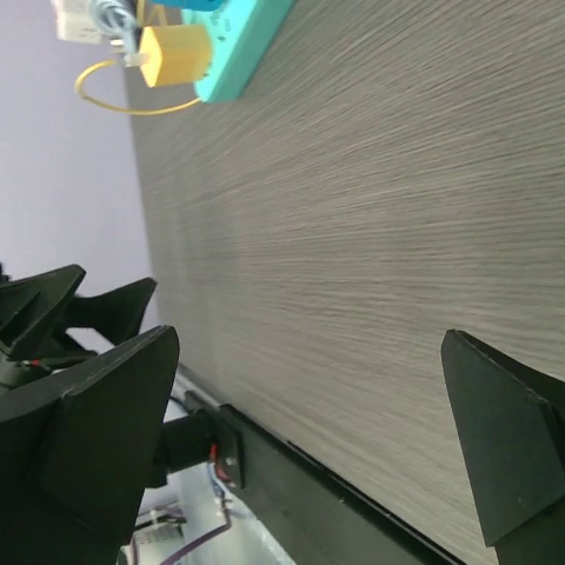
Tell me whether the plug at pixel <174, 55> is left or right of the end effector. left
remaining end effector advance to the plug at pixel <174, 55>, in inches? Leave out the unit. 10.0
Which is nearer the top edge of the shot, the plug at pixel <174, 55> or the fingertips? the plug at pixel <174, 55>
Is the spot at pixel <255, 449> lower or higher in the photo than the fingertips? lower
